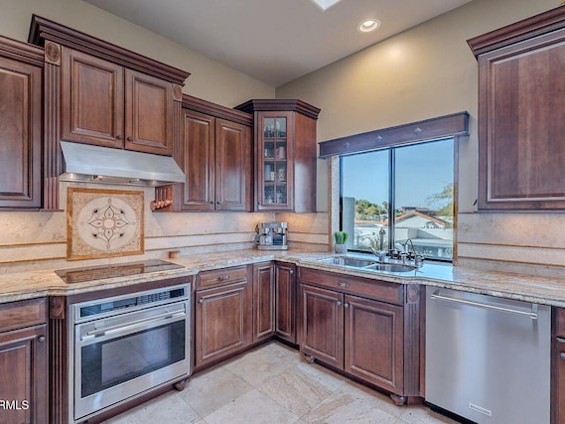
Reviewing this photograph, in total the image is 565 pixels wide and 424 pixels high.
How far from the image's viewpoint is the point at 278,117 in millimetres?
3375

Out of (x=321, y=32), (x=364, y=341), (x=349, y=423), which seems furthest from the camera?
(x=321, y=32)

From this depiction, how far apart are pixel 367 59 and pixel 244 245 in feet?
8.39

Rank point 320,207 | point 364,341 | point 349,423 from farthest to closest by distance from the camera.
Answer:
1. point 320,207
2. point 364,341
3. point 349,423

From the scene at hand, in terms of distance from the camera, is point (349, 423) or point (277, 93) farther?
point (277, 93)

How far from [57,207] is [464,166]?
10.5 feet

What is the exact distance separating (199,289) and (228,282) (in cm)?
31

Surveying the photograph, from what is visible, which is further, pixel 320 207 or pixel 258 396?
pixel 320 207

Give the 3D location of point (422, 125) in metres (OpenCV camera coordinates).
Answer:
(1.30, -0.80, 2.76)

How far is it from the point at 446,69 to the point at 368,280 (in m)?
2.01

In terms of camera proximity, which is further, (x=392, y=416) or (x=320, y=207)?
(x=320, y=207)

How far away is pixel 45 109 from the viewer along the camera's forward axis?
1.95m

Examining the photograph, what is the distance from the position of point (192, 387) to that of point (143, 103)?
93.5 inches

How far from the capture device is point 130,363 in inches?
81.7

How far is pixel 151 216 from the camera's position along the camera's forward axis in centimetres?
288

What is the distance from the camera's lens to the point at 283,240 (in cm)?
370

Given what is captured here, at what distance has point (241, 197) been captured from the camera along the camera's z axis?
3.28 metres

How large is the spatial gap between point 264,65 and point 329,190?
1.70m

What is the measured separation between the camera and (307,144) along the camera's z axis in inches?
140

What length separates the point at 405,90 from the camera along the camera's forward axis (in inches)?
115

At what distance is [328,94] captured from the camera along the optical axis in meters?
3.58

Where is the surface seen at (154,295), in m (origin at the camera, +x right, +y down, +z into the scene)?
(-0.96, 0.63, 2.19)

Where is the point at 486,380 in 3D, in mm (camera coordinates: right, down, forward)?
(1295, 1075, 1904)
